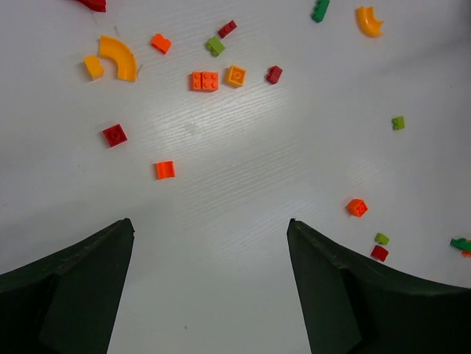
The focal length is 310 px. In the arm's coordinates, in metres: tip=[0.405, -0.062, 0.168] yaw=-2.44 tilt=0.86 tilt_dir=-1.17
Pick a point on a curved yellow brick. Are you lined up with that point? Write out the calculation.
Curved yellow brick: pixel (119, 57)
Spot straight below the gripper: (161, 199)
Offset right in the image ≈ -0.036 m
Offset up in the image ≈ 0.126 m
Image right, in the arm's axes = (cos(yaw), sin(yaw)) = (cos(-2.44), sin(-2.44)) = (-0.764, -0.645)
Image up, in the arm's axes = (-sin(yaw), cos(yaw)) = (0.645, -0.764)
Move = offset right × image right + offset up × image up = -0.036 × (-0.764, -0.645) + 0.126 × (0.645, -0.764) = (0.109, -0.073) m
Target = tip + move = (0.405, -0.062) + (0.109, -0.073) = (0.514, -0.135) m
Distance to move = √(0.109² + (-0.073)²) = 0.131 m
Lined up (within 0.02 m)? 0.131 ≥ 0.02, so no
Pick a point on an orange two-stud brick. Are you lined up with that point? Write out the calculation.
Orange two-stud brick: pixel (204, 80)
Spot straight below the gripper: (161, 199)
Offset right in the image ≈ 0.040 m
Offset up in the image ≈ 0.113 m
Image right, in the arm's axes = (cos(yaw), sin(yaw)) = (cos(-2.44), sin(-2.44)) = (-0.764, -0.645)
Image up, in the arm's axes = (-sin(yaw), cos(yaw)) = (0.645, -0.764)
Move = offset right × image right + offset up × image up = 0.040 × (-0.764, -0.645) + 0.113 × (0.645, -0.764) = (0.042, -0.112) m
Target = tip + move = (0.405, -0.062) + (0.042, -0.112) = (0.447, -0.174) m
Distance to move = √(0.042² + (-0.112)²) = 0.120 m
Lined up (within 0.02 m)? 0.120 ≥ 0.02, so no
